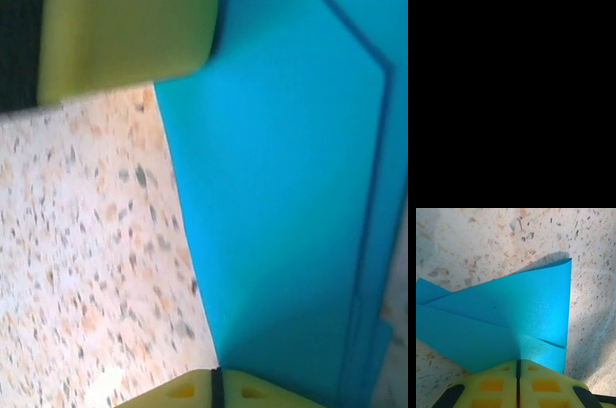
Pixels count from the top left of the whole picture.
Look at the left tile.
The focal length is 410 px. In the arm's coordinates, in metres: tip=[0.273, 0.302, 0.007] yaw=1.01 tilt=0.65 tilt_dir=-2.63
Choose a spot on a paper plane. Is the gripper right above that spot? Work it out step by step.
Paper plane: pixel (297, 194)
Spot straight below the gripper: (226, 389)
Error right in the picture ≈ 0.018 m
Error up in the picture ≈ 0.045 m
Picture right, in the arm's axes = (cos(yaw), sin(yaw)) = (cos(1.01), sin(1.01)) = (0.532, 0.847)
Picture up, in the arm's axes = (-sin(yaw), cos(yaw)) = (-0.847, 0.532)
Move = error right * picture right + error up * picture up = 0.018 * (0.532, 0.847) + 0.045 * (-0.847, 0.532) = (-0.029, 0.039) m
Goal = tip + move = (0.273, 0.302) + (-0.029, 0.039) = (0.244, 0.341) m
Length of the move = sqrt((-0.029)^2 + 0.039^2) = 0.049 m
Lined up (within 0.02 m)? 0.049 >= 0.02, so no
